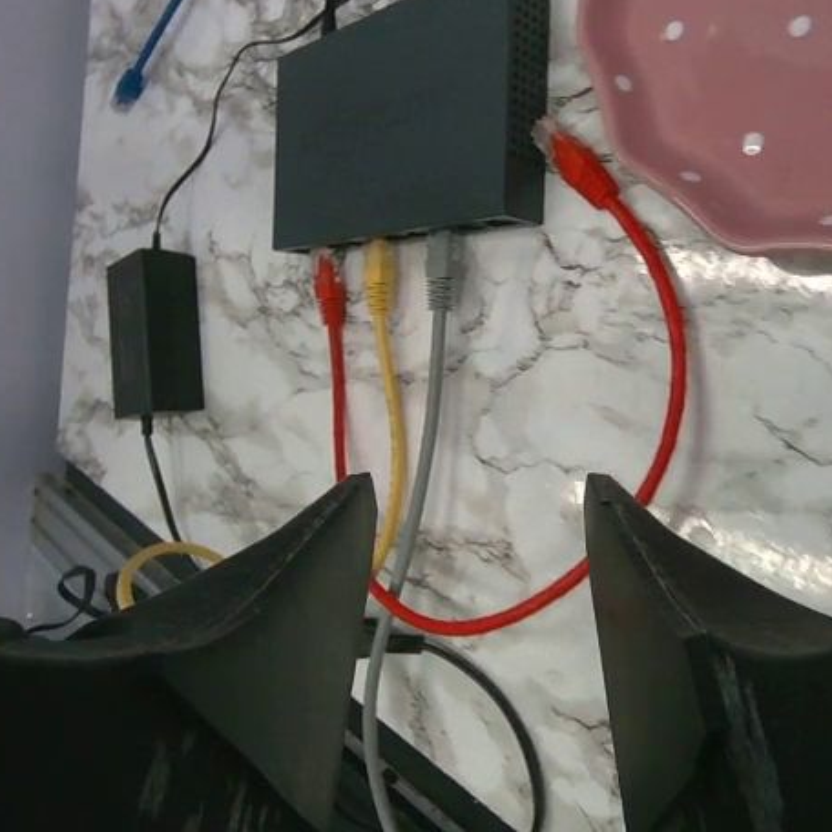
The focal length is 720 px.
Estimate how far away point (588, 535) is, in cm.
13.8
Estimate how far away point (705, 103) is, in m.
0.232
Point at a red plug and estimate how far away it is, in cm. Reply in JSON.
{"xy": [577, 165], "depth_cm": 26.2}
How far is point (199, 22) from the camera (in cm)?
46.9
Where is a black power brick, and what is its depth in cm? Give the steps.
Position in the image: (156, 334)
Endpoints: (149, 248), (159, 412)
Size in the image = √((159 − 149)² + (412 − 248)²) = 164 px
Physical size ≈ 10.4 cm
Depth = focal length × physical size / size in the image = 720 × 10.4 / 164 = 45.7 cm
